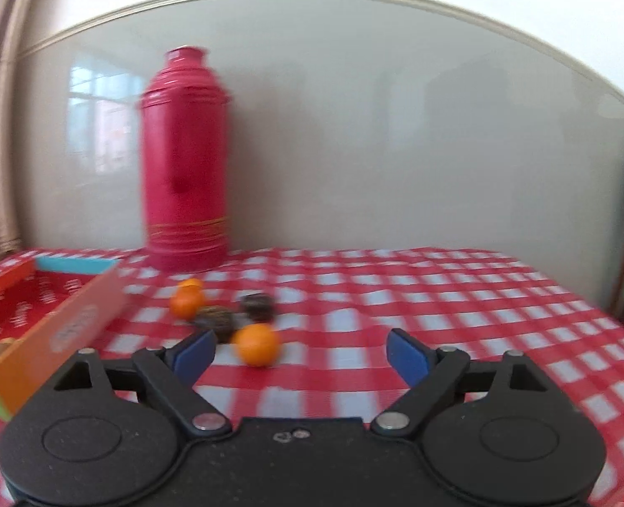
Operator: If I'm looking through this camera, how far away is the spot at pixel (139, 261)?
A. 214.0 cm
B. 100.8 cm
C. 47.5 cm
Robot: C. 47.5 cm
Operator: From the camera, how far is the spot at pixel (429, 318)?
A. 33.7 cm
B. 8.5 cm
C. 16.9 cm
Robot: A. 33.7 cm
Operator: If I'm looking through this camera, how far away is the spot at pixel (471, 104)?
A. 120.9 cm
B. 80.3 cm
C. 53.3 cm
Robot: C. 53.3 cm
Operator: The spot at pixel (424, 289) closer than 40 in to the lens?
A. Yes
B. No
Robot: A. Yes
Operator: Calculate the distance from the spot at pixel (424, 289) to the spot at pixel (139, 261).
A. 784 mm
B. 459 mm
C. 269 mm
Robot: B. 459 mm
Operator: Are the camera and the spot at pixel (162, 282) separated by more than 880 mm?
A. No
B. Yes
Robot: A. No
